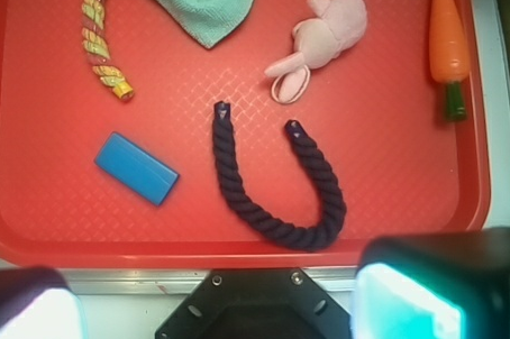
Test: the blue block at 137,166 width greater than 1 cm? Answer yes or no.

Yes

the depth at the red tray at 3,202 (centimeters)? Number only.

28.7

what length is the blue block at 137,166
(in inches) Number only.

2.4

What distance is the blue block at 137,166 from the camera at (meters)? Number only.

0.274

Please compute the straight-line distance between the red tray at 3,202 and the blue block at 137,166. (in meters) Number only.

0.115

